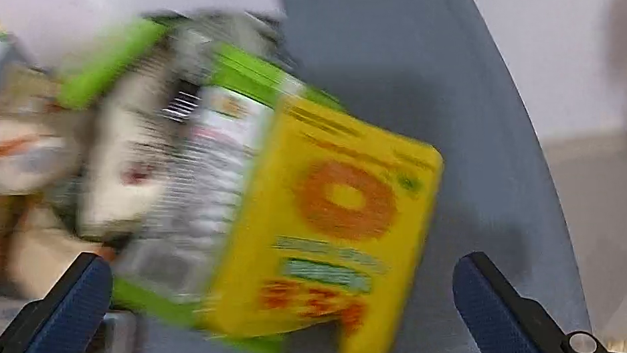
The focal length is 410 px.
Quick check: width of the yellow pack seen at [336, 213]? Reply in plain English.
roughly 80 millimeters
